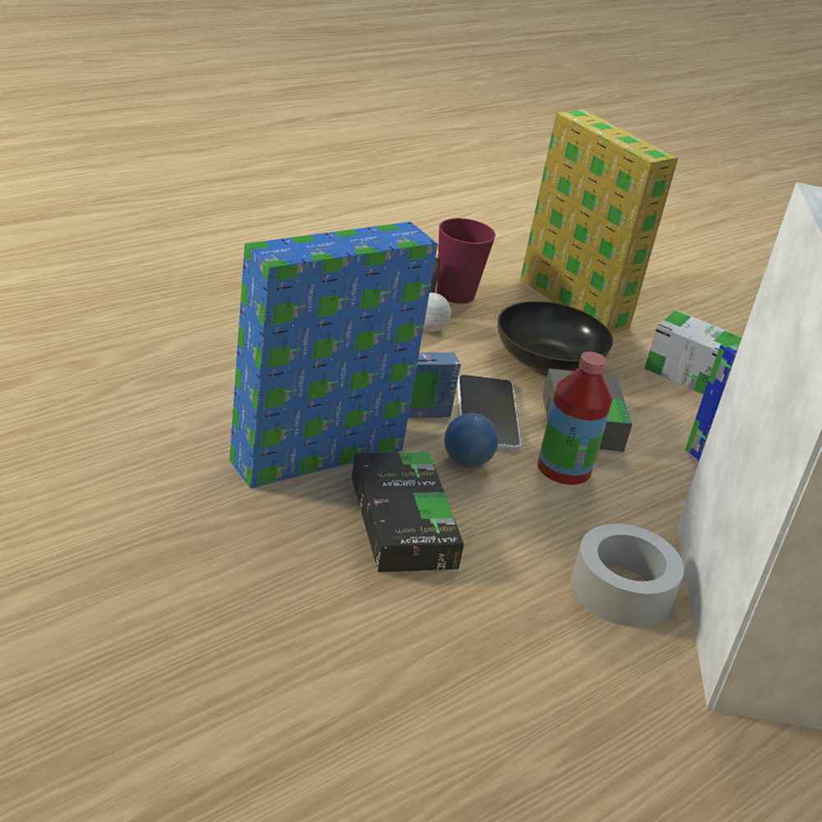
Estimate how far from the lens the cup @ x=462, y=257 is. Measure in feet. Answer in a sentence.
The cup @ x=462, y=257 has a depth from the camera of 5.7 ft.
Say whether the surface at x=657, y=265 sits closer to the lens than the box @ x=435, y=385 does. Return a boolean.
False
the depth at the surface at x=528, y=762 (feet)? Answer in a sentence.
Measured from the camera, the surface at x=528, y=762 is 3.5 ft away.
Let me check the distance from the box @ x=435, y=385 to the cup @ x=462, y=257. Measure in feet. Answer in a sentence.
Between the box @ x=435, y=385 and the cup @ x=462, y=257, the distance is 1.0 ft.
How much deeper does the surface at x=237, y=270 sit in the image than the surface at x=446, y=510 (feet)? Answer in a sentence.
With the surface at x=446, y=510 set to zero depth, the surface at x=237, y=270 sits at 1.6 ft.
how far apart the surface at x=528, y=762 and the surface at x=237, y=270
Measure in feet. Answer in a sentence.
Taking depth into account, the surface at x=528, y=762 and the surface at x=237, y=270 are 3.2 ft apart.
Please determine whether the surface at x=599, y=135 is closer to the camera than the surface at x=529, y=520. Return a boolean.
False
Say the depth of the surface at x=260, y=13. Measure in feet. Answer in a sentence.
Relative to the camera, the surface at x=260, y=13 sits at a depth of 9.6 ft.
